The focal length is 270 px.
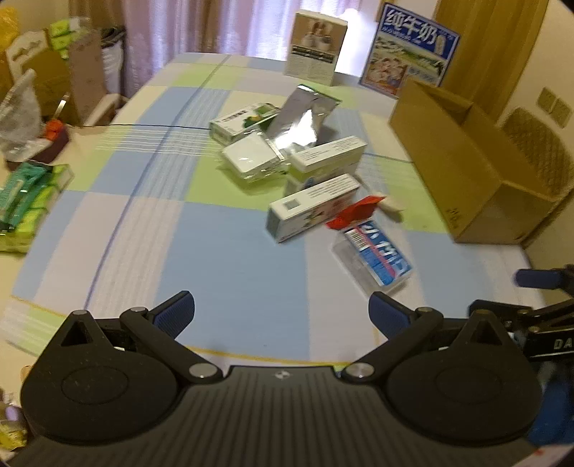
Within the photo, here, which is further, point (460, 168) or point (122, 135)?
point (122, 135)

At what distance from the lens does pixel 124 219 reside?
0.283m

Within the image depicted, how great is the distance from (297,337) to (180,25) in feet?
5.444

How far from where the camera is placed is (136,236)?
27.3 centimetres

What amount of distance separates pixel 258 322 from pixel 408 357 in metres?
0.191

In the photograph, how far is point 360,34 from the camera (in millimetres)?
1175

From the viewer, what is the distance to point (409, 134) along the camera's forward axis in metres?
0.472

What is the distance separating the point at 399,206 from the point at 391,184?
0.073 metres

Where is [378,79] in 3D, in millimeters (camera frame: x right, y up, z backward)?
(279, 438, -664)

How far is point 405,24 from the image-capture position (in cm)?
50.8

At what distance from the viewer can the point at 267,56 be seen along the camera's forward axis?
137.4 cm

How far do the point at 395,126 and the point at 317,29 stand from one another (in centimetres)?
30.8

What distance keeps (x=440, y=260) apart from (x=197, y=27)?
1616 mm

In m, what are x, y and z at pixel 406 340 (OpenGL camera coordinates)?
(0.038, -0.034, -0.072)

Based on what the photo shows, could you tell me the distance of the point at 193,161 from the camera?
367mm

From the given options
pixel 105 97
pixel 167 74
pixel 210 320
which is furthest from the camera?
pixel 105 97

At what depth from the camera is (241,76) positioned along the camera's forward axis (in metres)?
0.585

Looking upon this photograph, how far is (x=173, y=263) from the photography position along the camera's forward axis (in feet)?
0.862

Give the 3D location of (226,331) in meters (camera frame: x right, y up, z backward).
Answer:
(-0.052, -0.094, -0.230)

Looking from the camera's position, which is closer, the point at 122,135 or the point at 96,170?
the point at 96,170

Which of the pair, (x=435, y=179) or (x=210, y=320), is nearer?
(x=210, y=320)

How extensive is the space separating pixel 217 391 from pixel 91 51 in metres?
1.425

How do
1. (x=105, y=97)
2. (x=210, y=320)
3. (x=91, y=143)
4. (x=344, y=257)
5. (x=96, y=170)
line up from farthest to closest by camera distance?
(x=105, y=97) > (x=91, y=143) > (x=96, y=170) > (x=344, y=257) > (x=210, y=320)
